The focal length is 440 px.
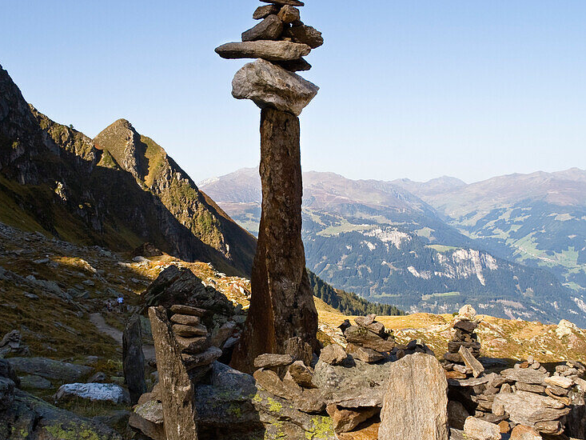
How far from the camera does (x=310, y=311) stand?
20.5 meters

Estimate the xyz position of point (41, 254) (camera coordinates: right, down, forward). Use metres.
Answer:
(-29.54, 3.93, 50.38)

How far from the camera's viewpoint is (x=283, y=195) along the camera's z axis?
65.7 feet

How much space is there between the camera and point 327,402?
12054mm

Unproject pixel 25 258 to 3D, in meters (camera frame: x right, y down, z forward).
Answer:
(-28.90, 4.06, 46.43)

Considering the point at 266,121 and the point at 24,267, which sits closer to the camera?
the point at 266,121

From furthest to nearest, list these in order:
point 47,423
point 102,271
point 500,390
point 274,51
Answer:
1. point 102,271
2. point 274,51
3. point 500,390
4. point 47,423

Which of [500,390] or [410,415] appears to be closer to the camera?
[410,415]

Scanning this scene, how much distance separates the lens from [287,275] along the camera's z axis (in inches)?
790

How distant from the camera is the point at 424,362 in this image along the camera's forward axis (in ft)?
37.3

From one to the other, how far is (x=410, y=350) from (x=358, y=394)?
7.74 metres

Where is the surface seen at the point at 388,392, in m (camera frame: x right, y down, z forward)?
(2.37, 4.27, 11.21)

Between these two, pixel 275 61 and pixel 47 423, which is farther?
pixel 275 61

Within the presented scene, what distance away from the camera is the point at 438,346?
4834cm

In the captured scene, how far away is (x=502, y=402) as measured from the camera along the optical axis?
14.6 meters

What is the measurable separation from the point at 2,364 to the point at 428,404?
42.3 feet

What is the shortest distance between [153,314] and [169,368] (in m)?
1.36

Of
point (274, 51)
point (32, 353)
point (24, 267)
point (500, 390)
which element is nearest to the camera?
point (500, 390)

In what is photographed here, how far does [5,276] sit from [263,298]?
97.0 ft

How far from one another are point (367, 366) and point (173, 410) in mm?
6168

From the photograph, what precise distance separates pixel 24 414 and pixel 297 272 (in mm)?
12084

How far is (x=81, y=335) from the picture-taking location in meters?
31.2

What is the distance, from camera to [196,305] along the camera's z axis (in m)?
33.8
